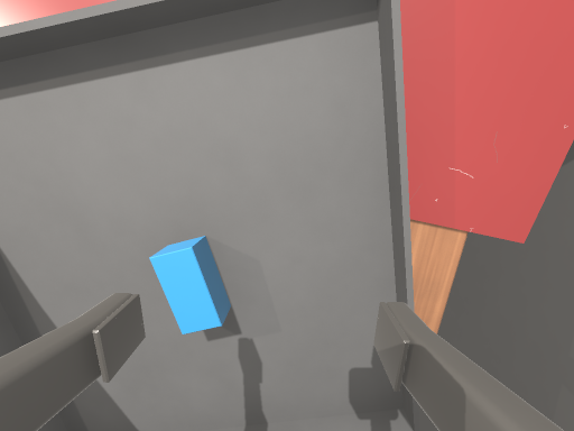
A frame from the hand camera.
Along the gripper's pointing direction, the tray at (230, 159) lies ahead of the fingertips by 9.6 cm.
For the fingers to point right at the tray at (230, 159), the wrist-cam view says move up.
The gripper is lined up with the surface at (354, 413) once it moves 6.9 cm to the right and 15.4 cm down.
The left/right gap between the gripper fingers and the surface at (524, 135) measures 16.3 cm to the right.
Relative to my fingers, the block at (192, 284) is on my left.
The TCP, moving up or down in the tool frame to center on the surface at (524, 135), needs to go 7.5 cm up.
